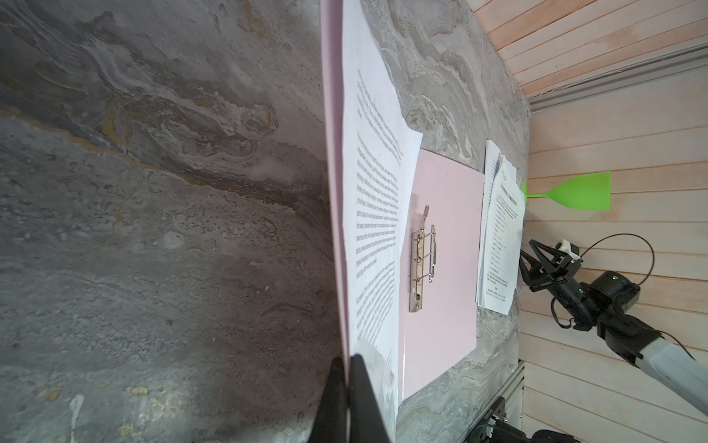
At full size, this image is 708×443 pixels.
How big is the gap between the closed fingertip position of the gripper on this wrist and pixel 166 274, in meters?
0.12

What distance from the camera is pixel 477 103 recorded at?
0.46 m

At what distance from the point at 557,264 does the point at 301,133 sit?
2.164 feet

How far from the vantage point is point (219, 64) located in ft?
0.55

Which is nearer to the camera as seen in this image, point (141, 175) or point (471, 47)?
point (141, 175)

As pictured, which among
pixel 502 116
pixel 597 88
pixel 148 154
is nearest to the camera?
pixel 148 154

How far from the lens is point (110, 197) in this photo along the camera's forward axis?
0.13 meters

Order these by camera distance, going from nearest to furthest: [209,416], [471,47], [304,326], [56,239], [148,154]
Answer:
[56,239]
[148,154]
[209,416]
[304,326]
[471,47]

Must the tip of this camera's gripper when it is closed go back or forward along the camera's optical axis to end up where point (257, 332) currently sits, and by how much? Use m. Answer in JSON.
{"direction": "forward", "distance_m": 0.095}

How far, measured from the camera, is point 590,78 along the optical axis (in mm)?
648

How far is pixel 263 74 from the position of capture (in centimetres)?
18.6

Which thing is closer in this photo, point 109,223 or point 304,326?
point 109,223

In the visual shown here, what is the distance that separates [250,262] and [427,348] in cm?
28.9

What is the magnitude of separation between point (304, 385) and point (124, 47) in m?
0.25

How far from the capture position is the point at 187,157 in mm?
156

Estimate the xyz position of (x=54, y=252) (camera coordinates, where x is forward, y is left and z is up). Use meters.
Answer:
(0.120, 0.141, -0.010)

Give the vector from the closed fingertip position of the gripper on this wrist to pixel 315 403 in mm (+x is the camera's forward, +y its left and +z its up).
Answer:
(133, 28, -98)

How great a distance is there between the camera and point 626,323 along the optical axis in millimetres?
481

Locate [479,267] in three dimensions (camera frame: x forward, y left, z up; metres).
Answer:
(0.487, -0.262, -0.071)

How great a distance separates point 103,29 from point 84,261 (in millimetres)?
113

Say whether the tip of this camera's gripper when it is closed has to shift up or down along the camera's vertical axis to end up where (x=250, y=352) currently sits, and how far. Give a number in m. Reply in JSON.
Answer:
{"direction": "down", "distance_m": 0.035}

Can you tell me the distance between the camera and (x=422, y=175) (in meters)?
0.34

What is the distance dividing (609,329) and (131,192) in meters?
0.77

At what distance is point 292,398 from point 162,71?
0.781ft

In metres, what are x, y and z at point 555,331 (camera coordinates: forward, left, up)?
(0.706, -0.597, -0.273)

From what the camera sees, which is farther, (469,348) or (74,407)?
(469,348)

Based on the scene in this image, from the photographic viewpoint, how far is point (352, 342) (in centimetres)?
9.0
